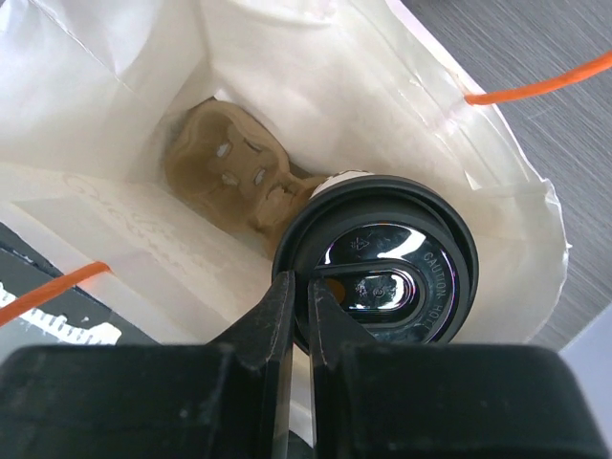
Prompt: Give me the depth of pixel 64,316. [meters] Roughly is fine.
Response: The camera is 0.42 meters from pixel 64,316.

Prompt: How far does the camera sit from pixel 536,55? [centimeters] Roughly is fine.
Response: The depth is 36 centimeters.

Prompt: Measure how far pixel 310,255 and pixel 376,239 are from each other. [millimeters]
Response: Roughly 26 millimeters in a straight line.

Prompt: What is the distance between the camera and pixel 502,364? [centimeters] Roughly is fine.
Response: Somewhere near 3 centimeters.

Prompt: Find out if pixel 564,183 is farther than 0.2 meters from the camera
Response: Yes.

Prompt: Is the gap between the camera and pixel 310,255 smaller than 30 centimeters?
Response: Yes.

